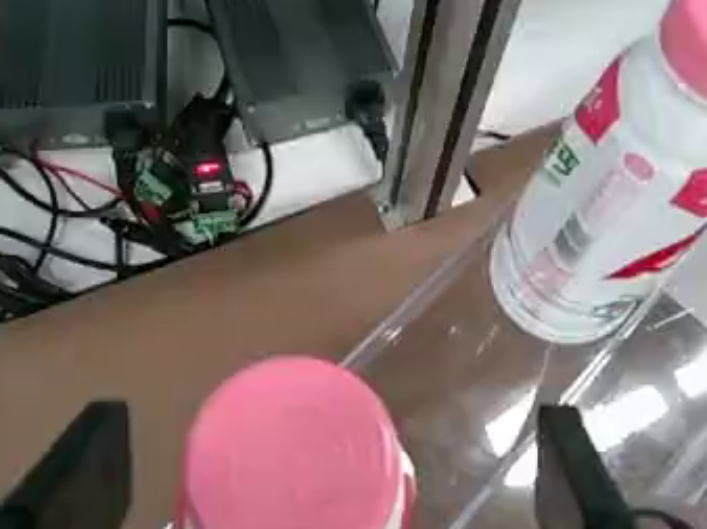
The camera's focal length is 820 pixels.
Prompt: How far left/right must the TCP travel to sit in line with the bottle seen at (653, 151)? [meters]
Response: right by 0.083 metres

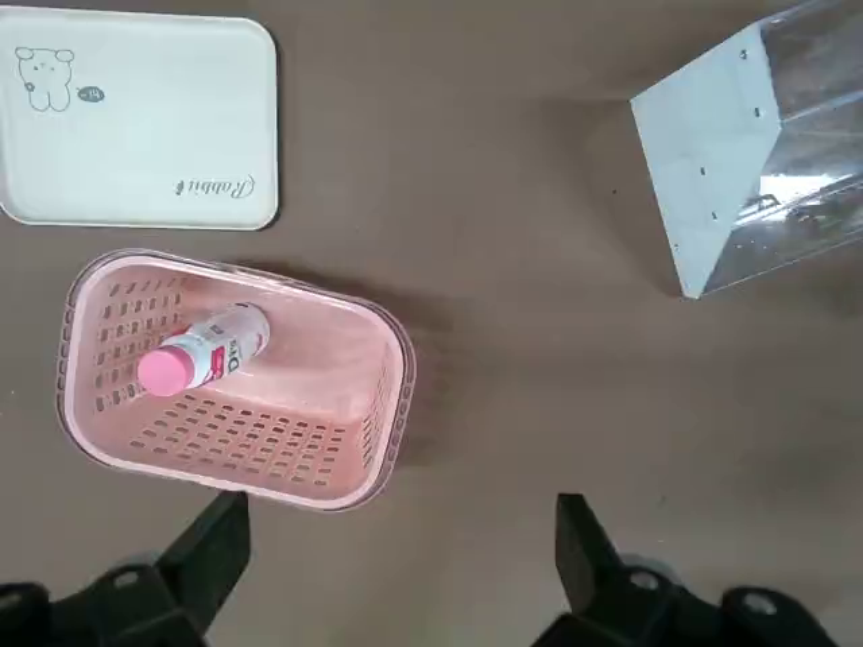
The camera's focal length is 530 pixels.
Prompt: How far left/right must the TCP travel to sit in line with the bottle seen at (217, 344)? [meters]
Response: left by 0.189 metres

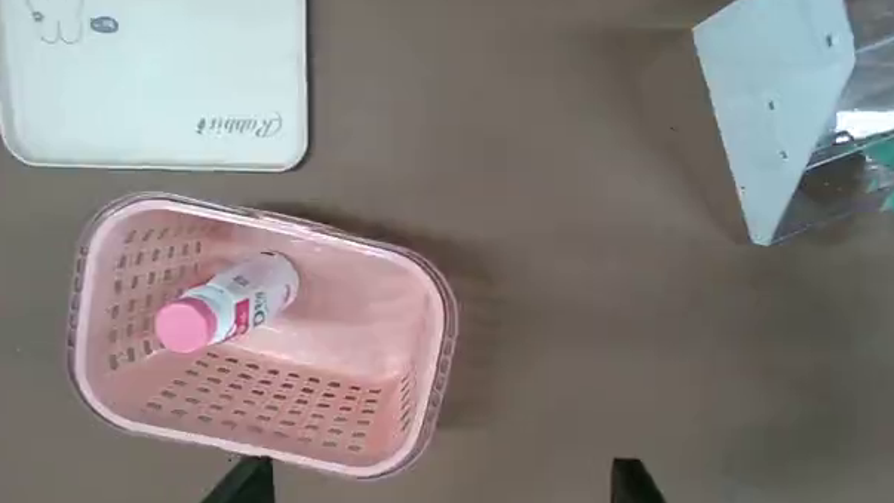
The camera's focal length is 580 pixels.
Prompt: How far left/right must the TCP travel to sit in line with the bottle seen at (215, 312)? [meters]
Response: left by 0.192 metres

